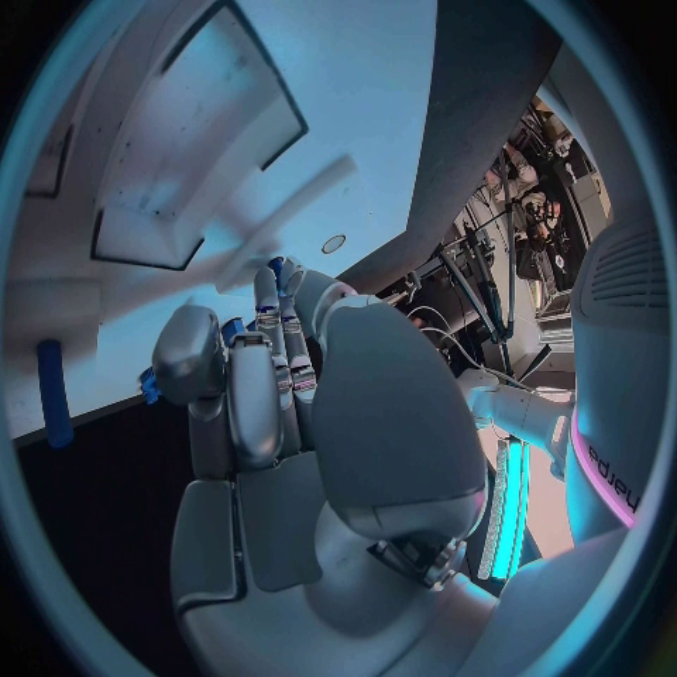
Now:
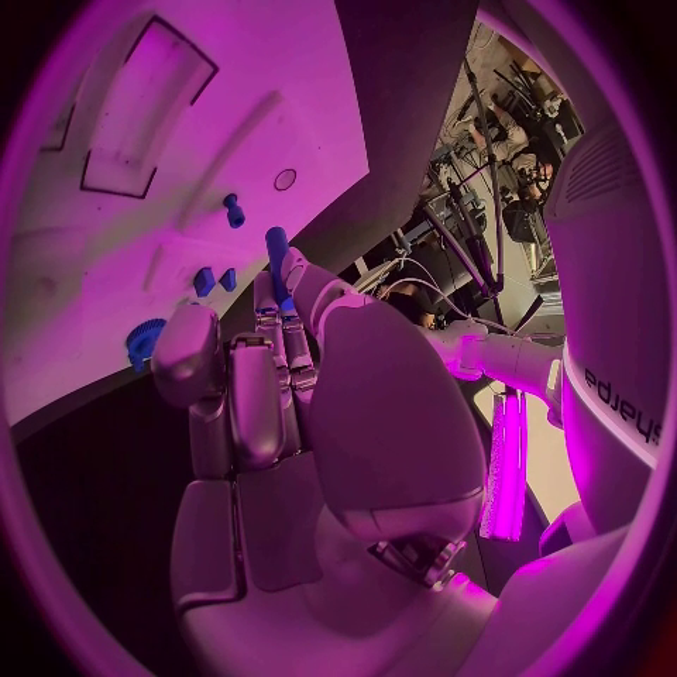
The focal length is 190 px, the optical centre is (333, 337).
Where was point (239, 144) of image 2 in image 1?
[297, 210]
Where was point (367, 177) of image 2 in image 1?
[402, 234]
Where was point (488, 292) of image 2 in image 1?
[498, 339]
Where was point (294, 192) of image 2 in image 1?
[337, 254]
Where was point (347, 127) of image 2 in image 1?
[400, 195]
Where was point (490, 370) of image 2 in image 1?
[498, 421]
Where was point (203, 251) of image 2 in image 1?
[236, 304]
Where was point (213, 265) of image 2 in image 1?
[244, 317]
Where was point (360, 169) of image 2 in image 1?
[398, 229]
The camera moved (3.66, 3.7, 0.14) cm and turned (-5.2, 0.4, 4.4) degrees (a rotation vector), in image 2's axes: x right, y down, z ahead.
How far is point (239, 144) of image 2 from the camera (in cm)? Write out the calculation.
Match in image 1: (297, 210)
Lens distortion: too large to triangulate
Depth ≈ 9.2 cm
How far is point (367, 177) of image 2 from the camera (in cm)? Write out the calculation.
Match in image 1: (402, 234)
Lens distortion: too large to triangulate
Depth ≈ 23.0 cm
